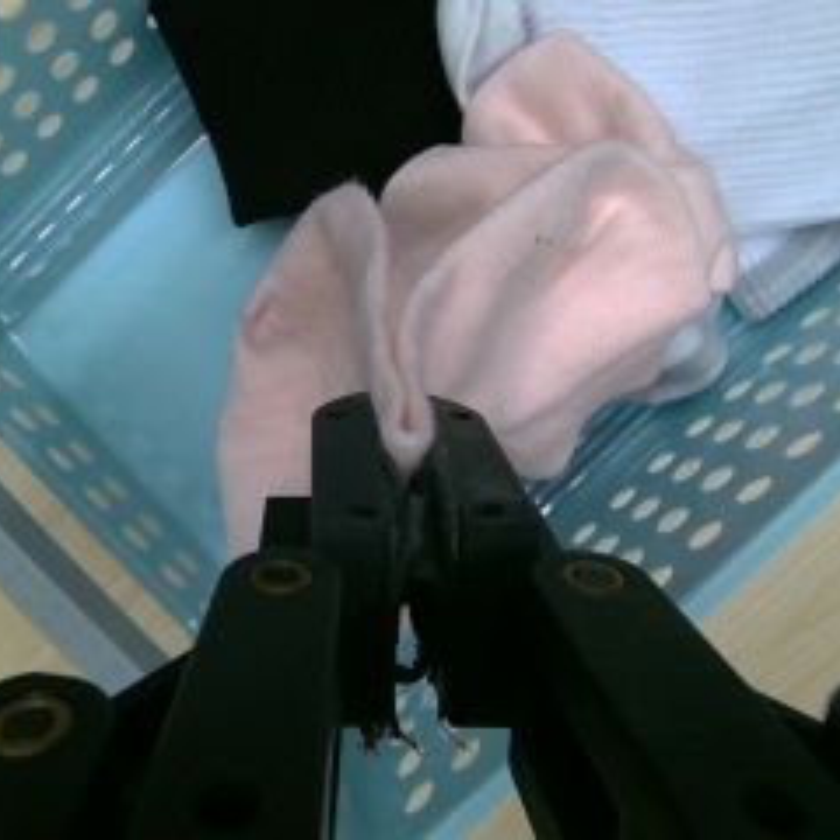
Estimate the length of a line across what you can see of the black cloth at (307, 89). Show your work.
Real span: about 6.9 cm
Edges: (196, 114), (438, 61)
Span in the image = sqrt((438 - 196)^2 + (114 - 61)^2) = 248 px
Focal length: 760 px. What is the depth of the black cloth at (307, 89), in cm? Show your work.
Distance = focal length * real span / span in the image = 760 * 6.9 / 248 = 21.1 cm
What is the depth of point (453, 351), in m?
0.136
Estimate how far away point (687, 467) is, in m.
0.206
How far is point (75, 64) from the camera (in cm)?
20.7
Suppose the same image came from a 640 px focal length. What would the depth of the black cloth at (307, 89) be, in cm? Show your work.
Distance = focal length * real span / span in the image = 640 * 6.9 / 248 = 17.8 cm
